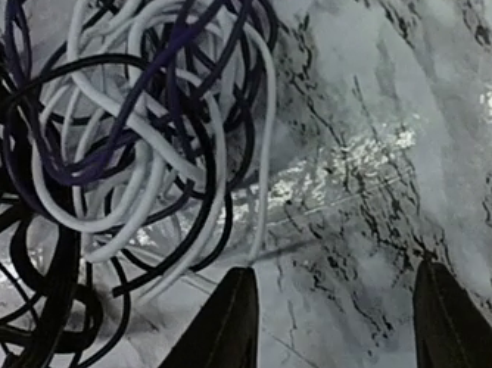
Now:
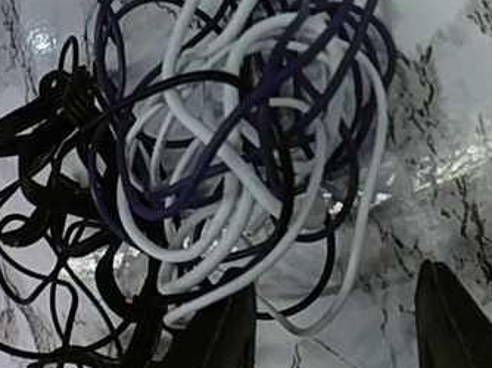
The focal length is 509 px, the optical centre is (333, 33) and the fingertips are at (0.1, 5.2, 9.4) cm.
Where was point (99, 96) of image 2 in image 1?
[6, 76]
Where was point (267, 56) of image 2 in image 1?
[160, 30]
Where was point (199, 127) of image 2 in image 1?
[105, 99]
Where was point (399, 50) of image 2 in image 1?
[280, 20]
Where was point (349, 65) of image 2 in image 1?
[238, 35]
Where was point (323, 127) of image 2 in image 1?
[214, 96]
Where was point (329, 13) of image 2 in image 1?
out of view
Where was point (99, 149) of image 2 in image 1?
[10, 129]
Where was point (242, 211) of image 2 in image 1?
[155, 175]
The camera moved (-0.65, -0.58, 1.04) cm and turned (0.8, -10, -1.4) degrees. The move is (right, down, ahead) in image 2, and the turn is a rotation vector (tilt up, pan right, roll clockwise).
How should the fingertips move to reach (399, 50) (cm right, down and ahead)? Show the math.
Match in image 1: (280, 20)
Lens distortion: small
With the camera's turn undone = (280, 20) rotated by (-0.8, 10, 1.4) degrees = (369, 27)
Disparity in x = 369 − 399 = -30 px
Pixels from centre = 369 − 333 = 36 px
Depth = (focal length × move right − pixels from centre × move ahead) / disparity = (509 × (-0.65) − 36 × 1.04) / (-30) = (-330.85 − 37.44) / (-30) = -368.29 / (-30) = 12.3 cm
Right of the camera = (x − centre x) × depth / focal length = (399 − 333) × 12.3 / 509 = 1.6 cm
Down from the camera = (y − centre y) × depth / focal length = (50 − 33) × 12.3 / 509 = 0.4 cm
Offset = (right, down, depth) − fingertips = (1.6, 0.4, 12.3) − (0.1, 5.2, 9.4) = (1.5, -4.8, 2.9) cm
Would the fingertips close on that exact spot? no
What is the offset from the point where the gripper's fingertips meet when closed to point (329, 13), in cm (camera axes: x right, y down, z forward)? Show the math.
Match in image 1: out of view, so can't triangulate
Depth by eye ≈ 11.6 cm
Right of the camera = (x − centre x) × depth / focal length = (329 − 333) × 11.6 / 509 = -0.1 cm
Down from the camera = (y − centre y) × depth / focal length = (13 − 33) × 11.6 / 509 = -0.5 cm
Offset = (right, down, depth) − fingertips = (-0.1, -0.5, 11.6) − (0.1, 5.2, 9.4) = (-0.2, -5.7, 2.2) cm
Would the fingertips close on that exact spot? no
